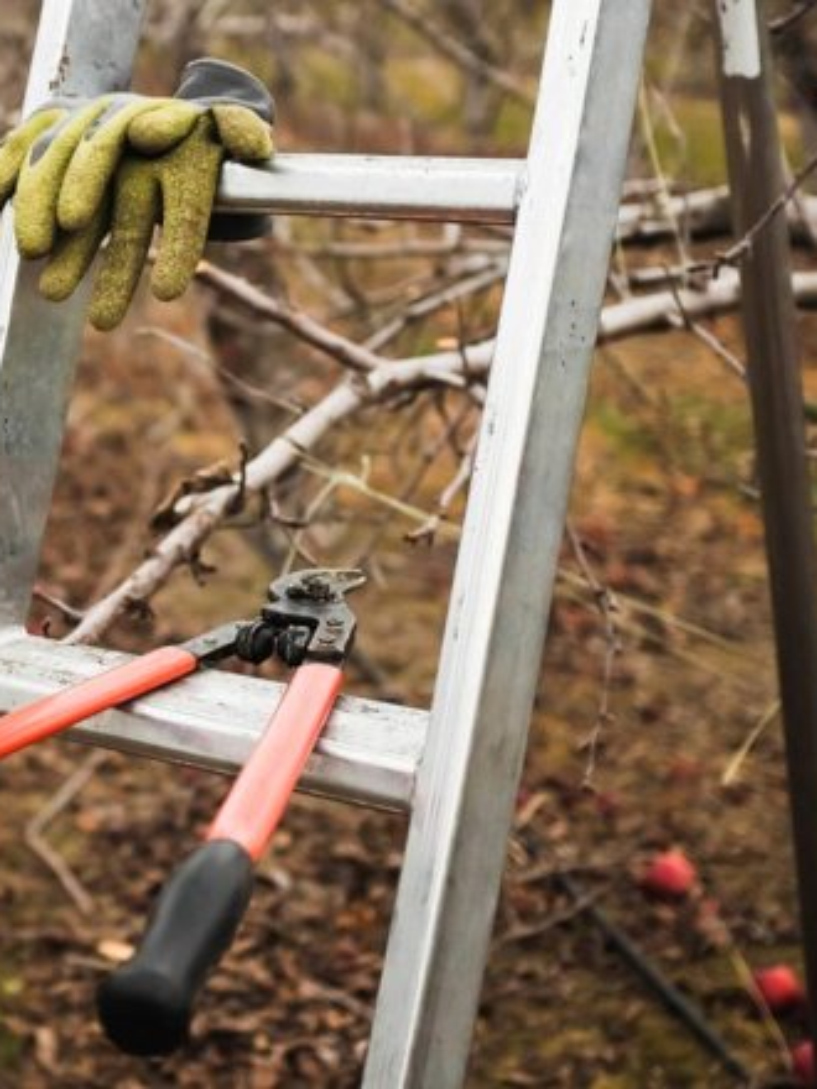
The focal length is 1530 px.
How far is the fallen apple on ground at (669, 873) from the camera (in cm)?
340.0
